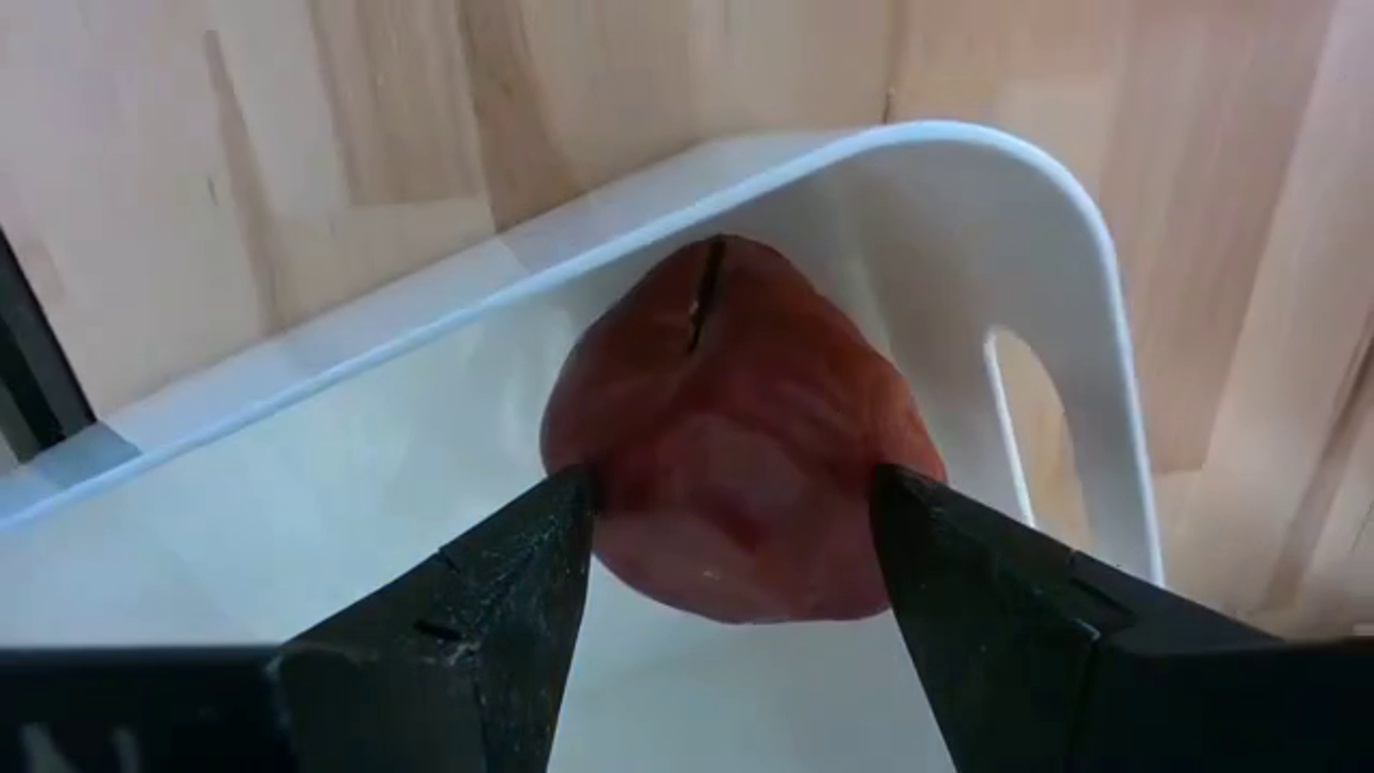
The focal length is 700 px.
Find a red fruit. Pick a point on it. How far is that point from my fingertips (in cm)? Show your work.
Where the fingertips would meet: pixel (754, 507), depth: about 10.9 cm
Red fruit: pixel (733, 406), depth: about 10.5 cm
Ahead = object depth - fingertip depth = 10.5 - 10.9 = -0.4 cm
Right of the fingertips: about -0.4 cm
Down from the fingertips: about -1.6 cm
Straight-line distance = sqrt(ahead^2 + right^2 + down^2) = sqrt((-0.4)^2 + (-0.4)^2 + (-1.6)^2) = 1.7 cm
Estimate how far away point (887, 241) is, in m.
0.150
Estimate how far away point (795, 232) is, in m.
0.152
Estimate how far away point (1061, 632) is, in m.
0.064
